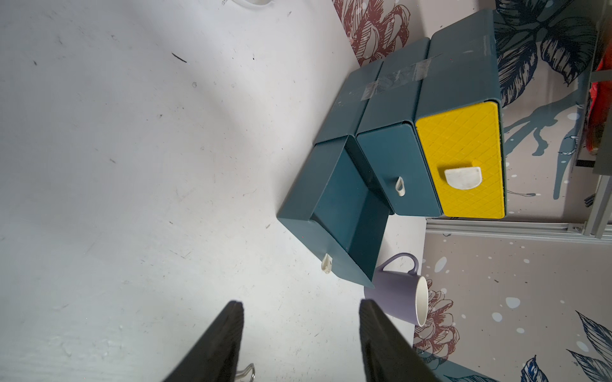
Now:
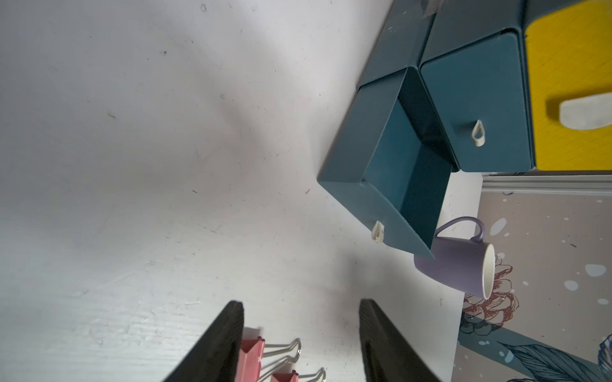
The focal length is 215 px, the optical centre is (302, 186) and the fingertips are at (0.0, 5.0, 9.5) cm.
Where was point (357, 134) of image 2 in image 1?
[309, 182]
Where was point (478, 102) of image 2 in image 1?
[397, 165]
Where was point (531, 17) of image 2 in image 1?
[417, 116]
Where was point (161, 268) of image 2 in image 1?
[134, 288]
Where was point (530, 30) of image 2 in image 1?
[417, 124]
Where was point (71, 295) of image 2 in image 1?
[52, 308]
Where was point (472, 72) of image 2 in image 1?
[389, 144]
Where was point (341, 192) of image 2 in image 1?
[296, 228]
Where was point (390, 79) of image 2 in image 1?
[336, 141]
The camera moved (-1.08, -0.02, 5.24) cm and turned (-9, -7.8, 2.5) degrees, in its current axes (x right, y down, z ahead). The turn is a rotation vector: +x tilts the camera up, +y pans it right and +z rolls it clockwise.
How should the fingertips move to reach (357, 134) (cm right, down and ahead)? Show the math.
In image 1: (309, 182)
Lens distortion: small
Corrected for the turn = (309, 182) rotated by (9, 7.8, -2.5) degrees = (338, 147)
Disparity in x = 338 − 357 = -19 px
Pixels from centre = 338 − 302 = 36 px
Depth = (focal length × move right − pixels from centre × move ahead) ÷ disparity = (215 × (-1.08) − 36 × 5.24) ÷ (-19) = (-232.2 − 188.64) ÷ (-19) = -420.84 ÷ (-19) = 22.1 cm
Right of the camera ≈ 5.7 cm
Down from the camera ≈ -5.0 cm
From the fingertips = (right, down, depth) − fingertips = (5.7, -5.0, 22.1) − (0.0, 5.0, 9.5) = (5.7, -10.0, 12.6) cm
Between the fingers? no
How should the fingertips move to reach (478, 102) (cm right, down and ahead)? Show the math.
In image 1: (397, 165)
Lens distortion: small
Corrected for the turn = (397, 165) rotated by (9, 7.8, -2.5) degrees = (436, 122)
Disparity in x = 436 − 478 = -42 px
Pixels from centre = 436 − 302 = 134 px
Depth = (focal length × move right − pixels from centre × move ahead) ÷ disparity = (215 × (-1.08) − 134 × 5.24) ÷ (-42) = (-232.2 − 702.16) ÷ (-42) = -934.36 ÷ (-42) = 22.2 cm
Right of the camera ≈ 18.3 cm
Down from the camera ≈ -8.2 cm
From the fingertips = (right, down, depth) − fingertips = (18.3, -8.2, 22.2) − (0.0, 5.0, 9.5) = (18.3, -13.2, 12.7) cm
Between the fingers? no
